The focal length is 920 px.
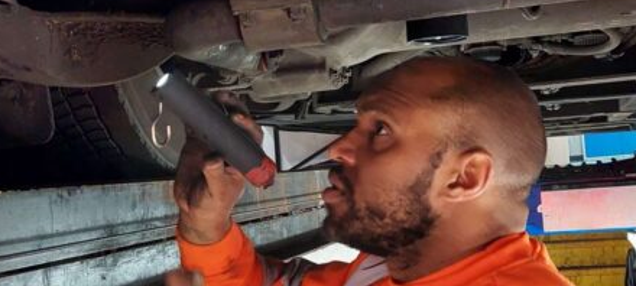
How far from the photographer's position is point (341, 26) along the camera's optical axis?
1.74m

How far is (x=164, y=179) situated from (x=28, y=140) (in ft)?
1.23

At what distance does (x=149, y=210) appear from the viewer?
2124mm

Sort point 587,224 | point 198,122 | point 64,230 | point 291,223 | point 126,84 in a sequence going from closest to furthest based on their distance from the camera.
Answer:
point 198,122, point 64,230, point 126,84, point 291,223, point 587,224

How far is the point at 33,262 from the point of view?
1.64 m

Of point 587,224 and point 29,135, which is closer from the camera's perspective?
point 29,135

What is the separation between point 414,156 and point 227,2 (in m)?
0.49

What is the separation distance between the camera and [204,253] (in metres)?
1.78

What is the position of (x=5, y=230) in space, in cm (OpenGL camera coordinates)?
(-54, -15, -153)

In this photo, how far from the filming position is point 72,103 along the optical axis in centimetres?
214

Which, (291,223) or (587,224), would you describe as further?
(587,224)

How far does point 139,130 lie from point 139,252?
29 cm

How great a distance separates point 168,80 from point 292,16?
0.36m

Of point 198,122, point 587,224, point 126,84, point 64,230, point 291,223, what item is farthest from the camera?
point 587,224

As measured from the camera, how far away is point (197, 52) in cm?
183

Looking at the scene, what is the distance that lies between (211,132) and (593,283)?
28.5 ft

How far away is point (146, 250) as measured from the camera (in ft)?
7.00

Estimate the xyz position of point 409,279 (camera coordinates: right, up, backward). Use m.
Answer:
(0.14, -0.22, -1.50)

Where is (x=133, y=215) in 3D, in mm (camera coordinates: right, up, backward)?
(-415, -164, -2035)

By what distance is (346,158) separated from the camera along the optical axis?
155 cm

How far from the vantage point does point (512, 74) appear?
163 cm

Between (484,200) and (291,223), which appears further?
(291,223)

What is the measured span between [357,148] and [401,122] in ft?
0.27
